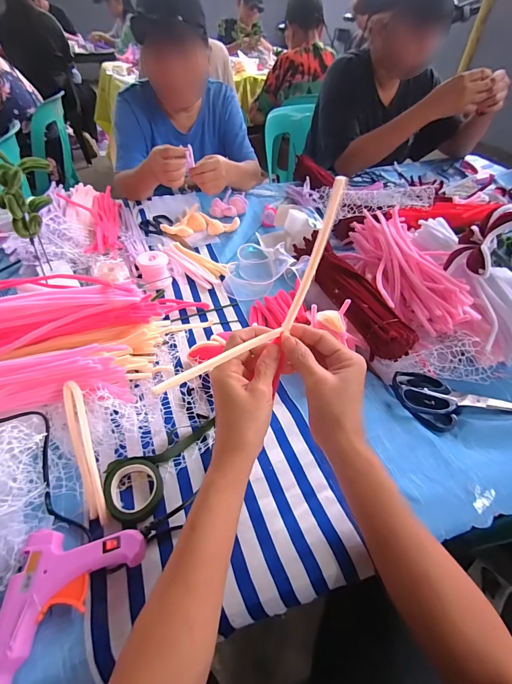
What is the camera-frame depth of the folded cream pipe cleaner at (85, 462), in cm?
34.1
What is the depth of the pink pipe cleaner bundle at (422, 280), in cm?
55.9
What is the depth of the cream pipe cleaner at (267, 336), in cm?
28.7
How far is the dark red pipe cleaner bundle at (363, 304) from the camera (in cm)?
53.2
